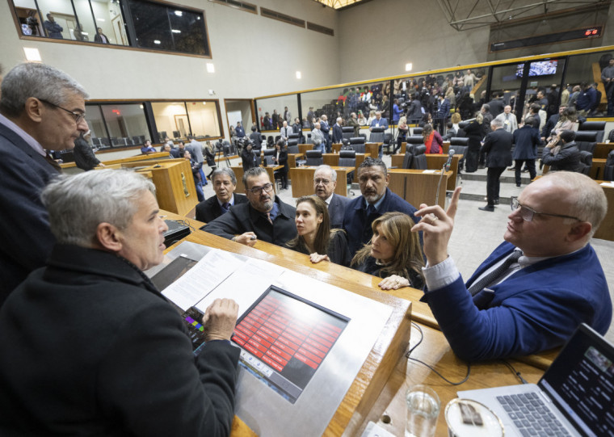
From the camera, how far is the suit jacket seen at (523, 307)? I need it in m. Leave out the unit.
0.854
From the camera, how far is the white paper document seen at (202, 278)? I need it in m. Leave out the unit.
1.065
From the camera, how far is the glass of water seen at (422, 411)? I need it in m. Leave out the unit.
0.706
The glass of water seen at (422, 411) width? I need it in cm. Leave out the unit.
6.7
